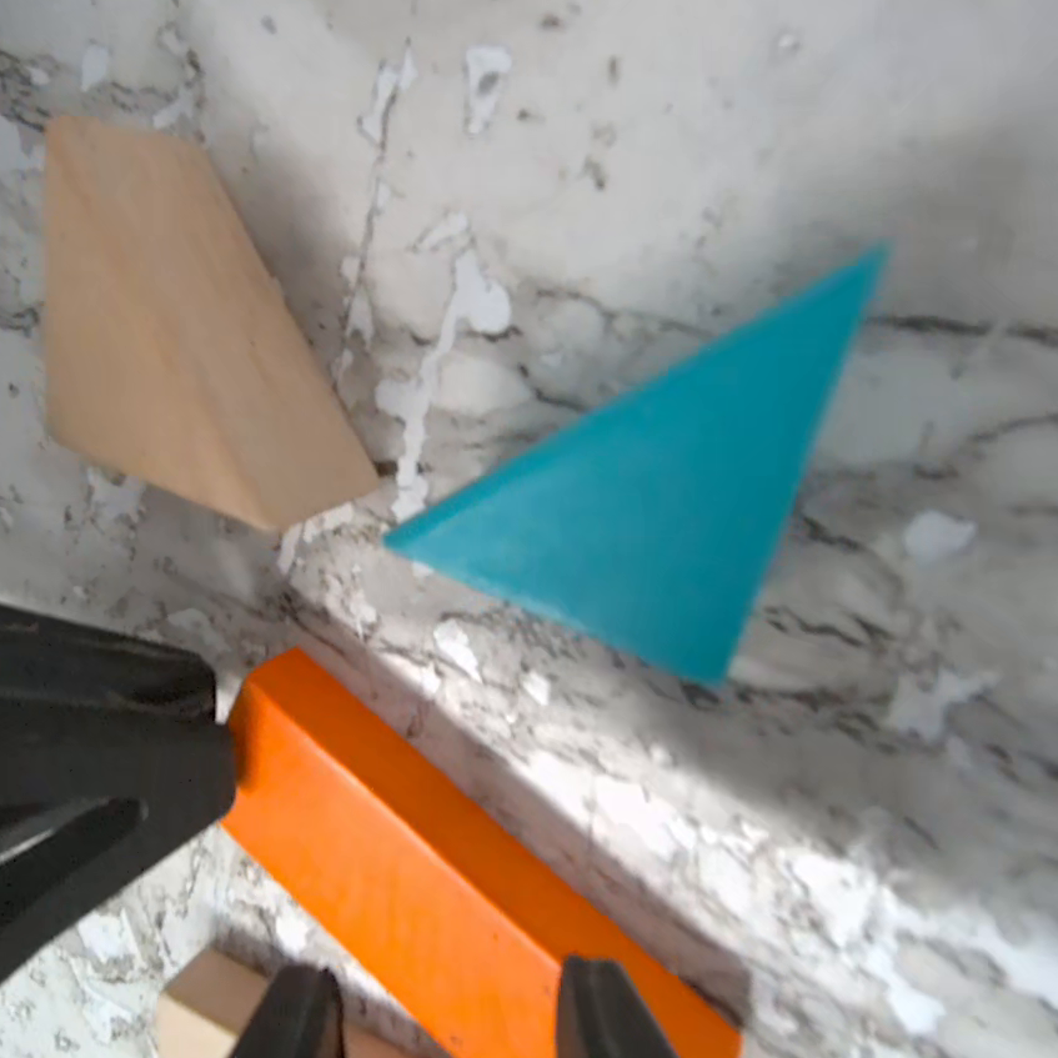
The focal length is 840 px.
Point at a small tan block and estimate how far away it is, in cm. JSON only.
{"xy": [181, 371], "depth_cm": 10.6}
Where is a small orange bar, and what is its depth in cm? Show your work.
Position in the image: (406, 871)
Opposite edges: (396, 999), (527, 850)
Apparent size = √((527 − 396)² + (999 − 850)²) = 198 px
Real size ≈ 3.0 cm
Distance = focal length × real size ÷ apparent size = 840 × 3.0 ÷ 198 = 12.7 cm
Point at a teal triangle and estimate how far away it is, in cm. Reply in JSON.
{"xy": [622, 527], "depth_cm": 8.3}
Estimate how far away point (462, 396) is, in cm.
11.9
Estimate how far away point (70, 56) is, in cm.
13.8
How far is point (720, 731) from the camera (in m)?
0.11
